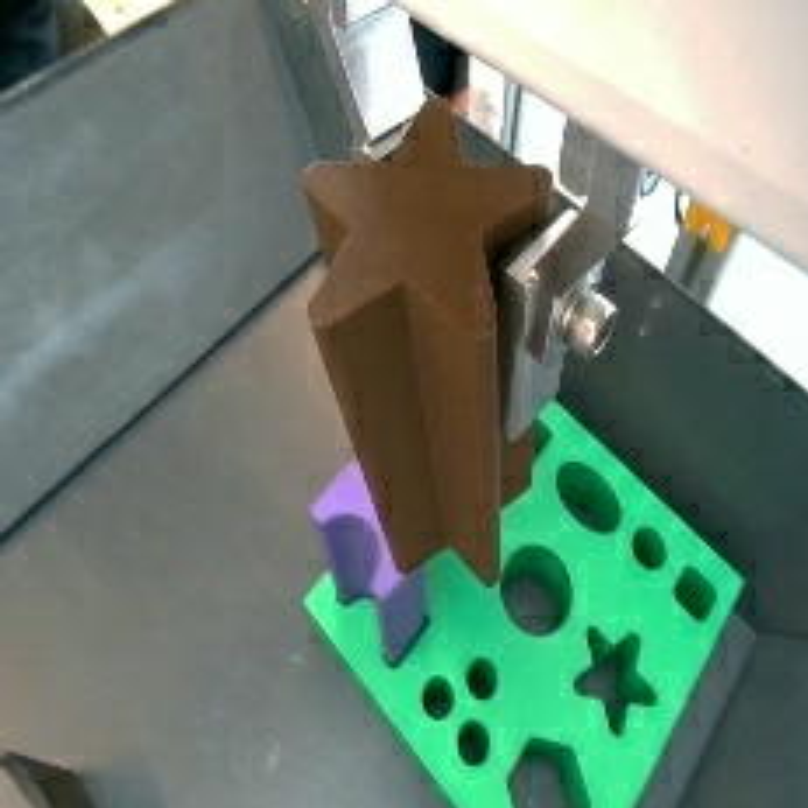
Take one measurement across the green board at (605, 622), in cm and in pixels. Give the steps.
Real size: about 24.2 cm
Opposite edges: (423, 761), (707, 546)
Apparent size = sqrt((707 - 423)^2 + (761 - 546)^2) = 356 px
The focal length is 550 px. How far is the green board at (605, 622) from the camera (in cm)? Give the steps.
Distance = focal length * real size / apparent size = 550 * 24.2 / 356 = 37.4 cm
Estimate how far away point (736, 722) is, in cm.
39.9
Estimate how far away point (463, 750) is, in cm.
39.1
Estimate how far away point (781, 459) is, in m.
0.372
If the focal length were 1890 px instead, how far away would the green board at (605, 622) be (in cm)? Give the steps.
Distance = focal length * real size / apparent size = 1890 * 24.2 / 356 = 128.5 cm
